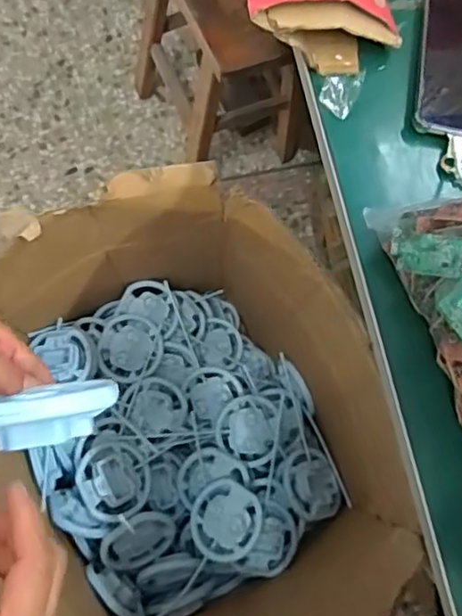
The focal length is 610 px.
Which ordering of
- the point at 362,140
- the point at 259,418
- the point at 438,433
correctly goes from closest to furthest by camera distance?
the point at 438,433 < the point at 362,140 < the point at 259,418

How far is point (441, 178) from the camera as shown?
0.51 m

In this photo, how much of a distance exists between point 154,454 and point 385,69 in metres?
0.64

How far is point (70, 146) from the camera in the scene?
4.280 ft

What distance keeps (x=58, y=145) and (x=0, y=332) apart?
1010 millimetres

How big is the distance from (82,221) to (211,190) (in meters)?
0.16

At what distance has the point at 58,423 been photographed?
34.9 centimetres

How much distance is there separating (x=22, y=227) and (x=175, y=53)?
88.4 cm

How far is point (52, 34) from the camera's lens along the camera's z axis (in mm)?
1360

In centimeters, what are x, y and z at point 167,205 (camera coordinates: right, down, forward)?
(-7.6, -12.5, 71.1)

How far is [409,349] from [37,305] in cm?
57.1

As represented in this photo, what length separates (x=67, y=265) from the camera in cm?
82.3

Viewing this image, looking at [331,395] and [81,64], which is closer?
[331,395]

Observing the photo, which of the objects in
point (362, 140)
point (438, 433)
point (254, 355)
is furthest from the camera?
point (254, 355)

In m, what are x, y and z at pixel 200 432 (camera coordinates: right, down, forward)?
(-0.048, 0.187, 0.982)

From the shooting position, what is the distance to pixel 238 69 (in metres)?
0.89

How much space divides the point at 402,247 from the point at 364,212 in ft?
0.15

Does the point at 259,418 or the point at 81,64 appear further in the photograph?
the point at 81,64

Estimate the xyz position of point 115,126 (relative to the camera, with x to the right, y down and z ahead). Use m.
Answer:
(-0.258, -0.411, 1.318)

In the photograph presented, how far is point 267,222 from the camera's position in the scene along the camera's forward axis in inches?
26.33

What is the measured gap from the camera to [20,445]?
0.34 meters

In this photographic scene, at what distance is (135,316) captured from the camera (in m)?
0.99

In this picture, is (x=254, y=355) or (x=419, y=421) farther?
(x=254, y=355)
